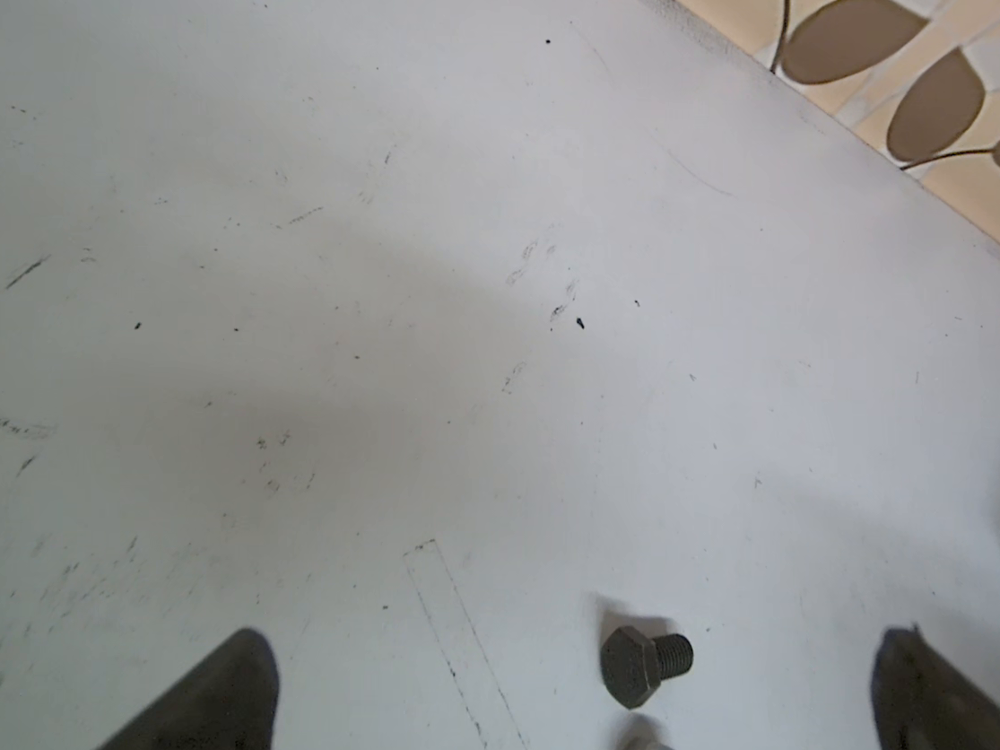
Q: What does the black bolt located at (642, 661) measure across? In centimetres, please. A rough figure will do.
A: 3 cm
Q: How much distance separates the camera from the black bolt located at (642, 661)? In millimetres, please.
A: 211 mm
